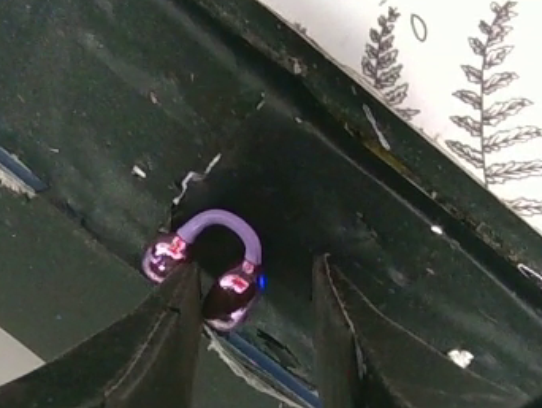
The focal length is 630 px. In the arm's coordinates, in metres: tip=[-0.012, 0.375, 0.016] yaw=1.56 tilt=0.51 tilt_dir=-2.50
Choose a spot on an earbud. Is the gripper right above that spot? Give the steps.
Earbud: pixel (227, 302)
Going straight down, the gripper lands at: (256, 279)
Offset right in the picture ≈ -0.006 m
Offset up in the picture ≈ -0.005 m
Picture right, in the arm's axes = (cos(yaw), sin(yaw)) = (cos(1.56), sin(1.56)) = (0.011, 1.000)
Picture up, in the arm's axes = (-sin(yaw), cos(yaw)) = (-1.000, 0.011)
Move = offset right × picture right + offset up × picture up = -0.006 × (0.011, 1.000) + (-0.005) × (-1.000, 0.011) = (0.005, -0.006) m
Target = tip + move = (-0.012, 0.375) + (0.005, -0.006) = (-0.007, 0.369) m
Length of the move = √(0.005² + (-0.006)²) = 0.008 m
Lined up (within 0.02 m)? 0.008 < 0.02, so yes
